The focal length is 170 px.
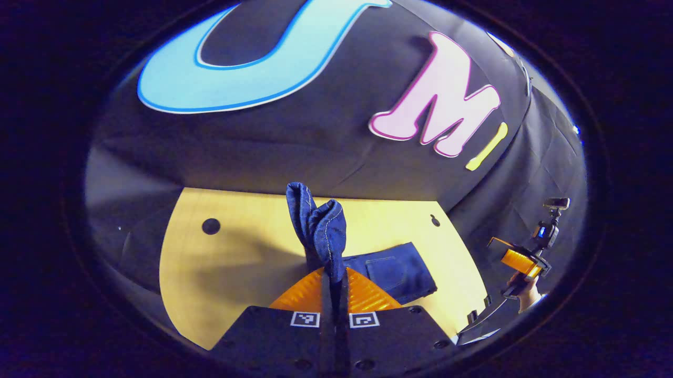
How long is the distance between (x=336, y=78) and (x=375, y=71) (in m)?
0.06

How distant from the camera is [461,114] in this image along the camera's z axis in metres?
0.25

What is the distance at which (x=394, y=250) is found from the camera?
444 millimetres

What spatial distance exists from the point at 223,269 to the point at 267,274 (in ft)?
0.38

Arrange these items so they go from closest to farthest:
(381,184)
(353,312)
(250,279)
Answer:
(353,312) → (250,279) → (381,184)

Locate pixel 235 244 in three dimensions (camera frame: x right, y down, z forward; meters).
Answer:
(-0.266, 0.155, 0.365)

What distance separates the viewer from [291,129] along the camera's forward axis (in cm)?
24.2

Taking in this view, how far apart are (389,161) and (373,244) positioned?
0.28m

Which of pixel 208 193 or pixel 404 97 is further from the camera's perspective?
pixel 208 193

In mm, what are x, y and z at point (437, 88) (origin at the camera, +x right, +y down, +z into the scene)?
(172, -201, 193)

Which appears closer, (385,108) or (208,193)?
(385,108)

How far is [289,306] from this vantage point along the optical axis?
0.07 metres

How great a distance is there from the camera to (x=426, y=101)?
0.22 m

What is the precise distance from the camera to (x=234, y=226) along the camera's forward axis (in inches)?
15.57

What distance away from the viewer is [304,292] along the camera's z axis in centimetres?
8.9

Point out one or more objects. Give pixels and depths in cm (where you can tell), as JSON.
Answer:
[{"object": "jeans", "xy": [320, 226]}, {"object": "pale wooden counter", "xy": [236, 262], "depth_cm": 33.2}]

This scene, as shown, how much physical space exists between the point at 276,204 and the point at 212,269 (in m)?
0.29

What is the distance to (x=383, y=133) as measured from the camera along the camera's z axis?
281mm
